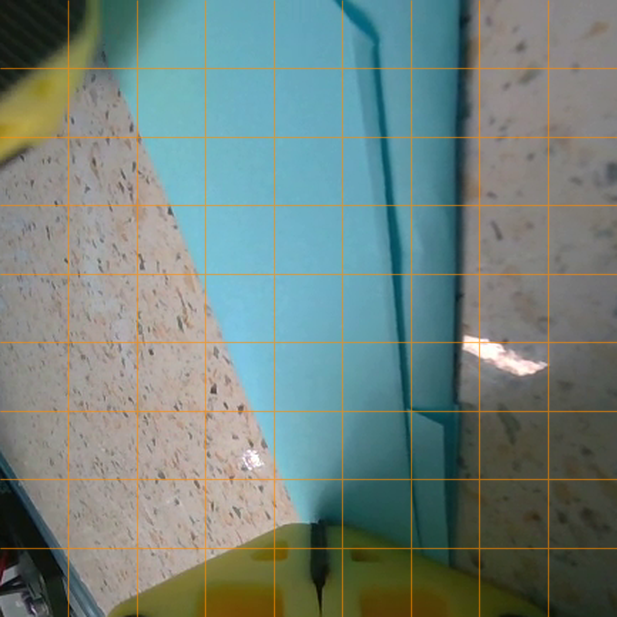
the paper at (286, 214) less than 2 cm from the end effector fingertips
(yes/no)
No
